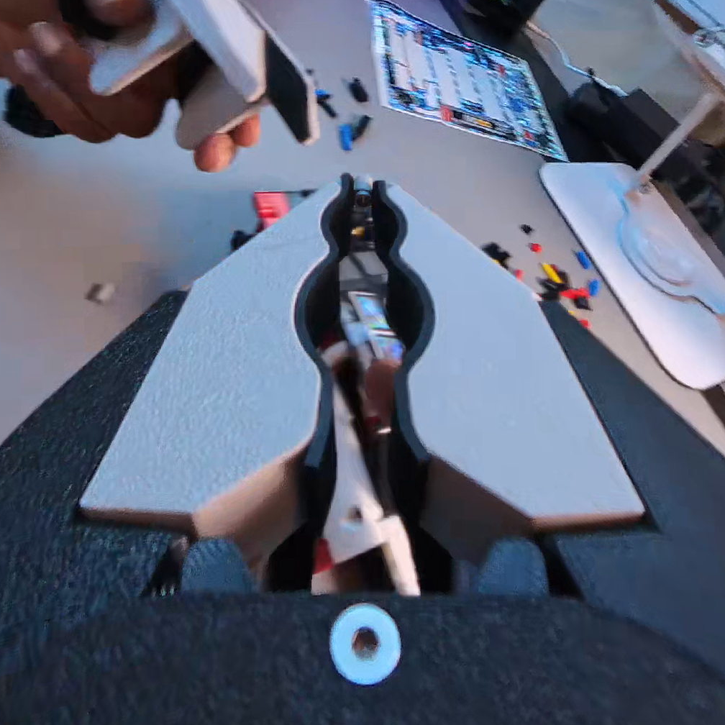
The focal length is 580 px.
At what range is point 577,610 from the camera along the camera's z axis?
0.058 metres

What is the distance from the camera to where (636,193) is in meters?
0.540

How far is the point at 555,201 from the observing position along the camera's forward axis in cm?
48.2

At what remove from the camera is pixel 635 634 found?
0.185 ft

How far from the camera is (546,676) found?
5.4cm

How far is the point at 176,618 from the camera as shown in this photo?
0.188 ft

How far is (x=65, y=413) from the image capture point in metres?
0.078

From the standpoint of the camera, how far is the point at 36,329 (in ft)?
0.869

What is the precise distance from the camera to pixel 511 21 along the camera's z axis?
605 millimetres
